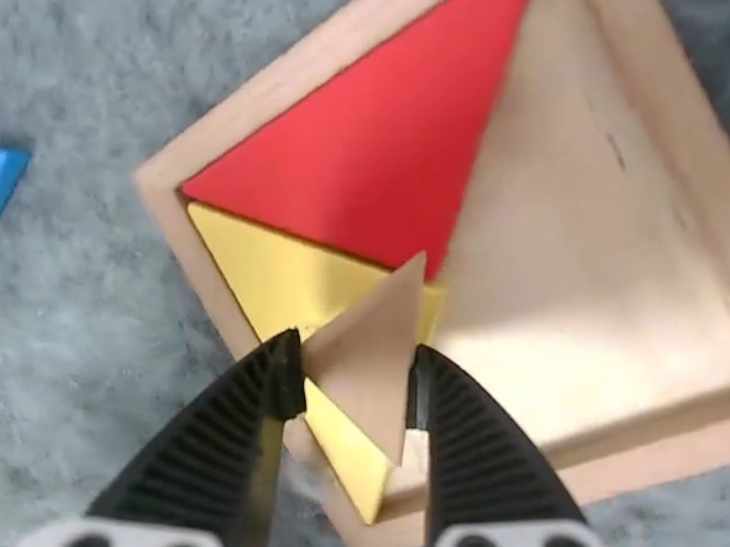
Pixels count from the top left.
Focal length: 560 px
[request] I'm trying to figure out if the pale triangle at column 369, row 350 or the yellow triangle at column 276, row 277 is closer to the camera. Which?
[reply] The pale triangle is nearer the lens.
[request] I'm trying to figure out if the red triangle at column 374, row 133 or the surface at column 316, row 476 is closer to the camera. Which?
[reply] The red triangle at column 374, row 133 is nearer the lens.
[request] I'm trying to figure out if the surface at column 586, row 90 or the surface at column 466, row 272 is closer to the camera. Which?
[reply] The surface at column 586, row 90 is nearer the lens.
[request] I'm trying to figure out if the surface at column 242, row 405 or the surface at column 573, row 388 is closer to the camera. Which?
[reply] The surface at column 242, row 405 is nearer the lens.
[request] How far is the surface at column 302, row 148 from where the picture was taken? A rough figure will do.
[reply] 13 cm or so.
[request] Length of the straight line joining the red triangle at column 374, row 133 and the yellow triangle at column 276, row 277? A rough figure will do.
[reply] Approximately 5 cm.
